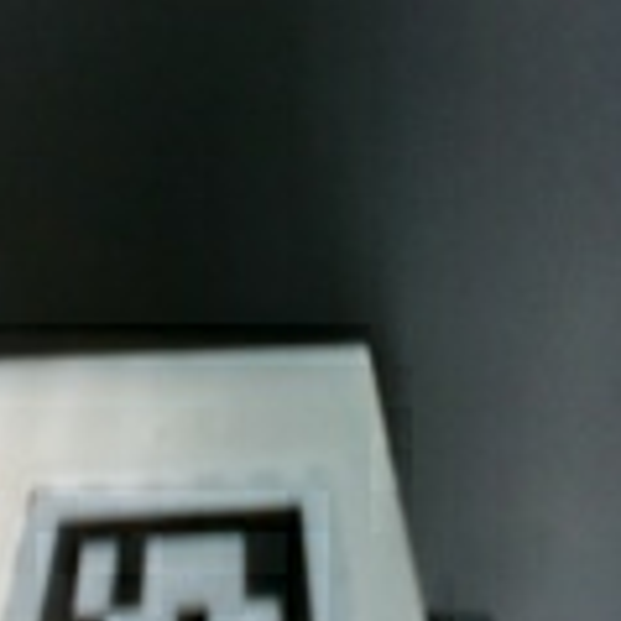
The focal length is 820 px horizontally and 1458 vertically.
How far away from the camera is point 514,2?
96 mm

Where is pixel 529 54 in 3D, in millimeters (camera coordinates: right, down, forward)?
(26, -17, 98)

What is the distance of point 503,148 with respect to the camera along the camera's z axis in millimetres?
100

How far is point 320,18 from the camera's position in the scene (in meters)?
0.095

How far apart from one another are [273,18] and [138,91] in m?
0.017

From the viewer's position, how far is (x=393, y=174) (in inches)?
3.93

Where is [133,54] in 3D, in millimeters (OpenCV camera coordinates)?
(-21, -17, 94)

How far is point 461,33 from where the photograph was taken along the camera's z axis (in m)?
0.097

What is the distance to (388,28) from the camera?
0.314 ft

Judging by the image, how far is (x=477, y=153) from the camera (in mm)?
100

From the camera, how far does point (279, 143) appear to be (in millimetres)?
98

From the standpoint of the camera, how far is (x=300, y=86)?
96mm

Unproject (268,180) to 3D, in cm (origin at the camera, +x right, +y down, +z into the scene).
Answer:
(-0.5, -0.9, 9.9)
